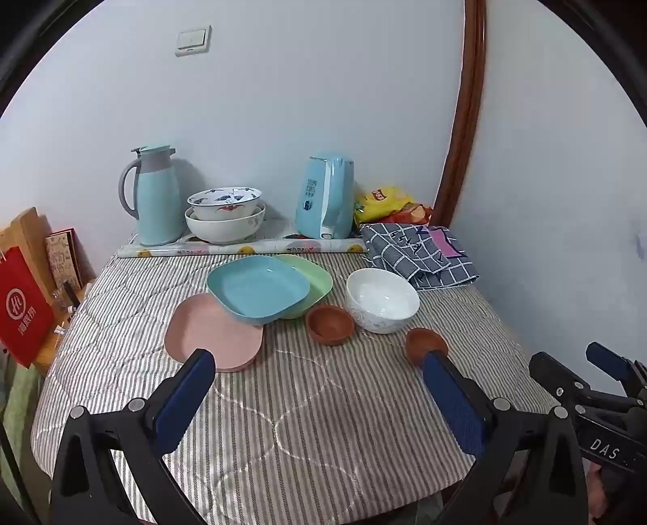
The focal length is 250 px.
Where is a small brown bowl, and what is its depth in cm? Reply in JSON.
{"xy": [331, 325], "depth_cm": 38.3}
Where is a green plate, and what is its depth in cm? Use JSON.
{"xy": [320, 279], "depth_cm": 45.9}
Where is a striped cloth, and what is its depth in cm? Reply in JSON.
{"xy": [315, 434], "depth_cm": 24.9}
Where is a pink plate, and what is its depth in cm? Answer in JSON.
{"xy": [201, 323], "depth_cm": 35.3}
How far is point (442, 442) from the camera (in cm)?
24.3
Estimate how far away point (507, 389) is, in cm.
30.7
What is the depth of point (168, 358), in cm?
29.6
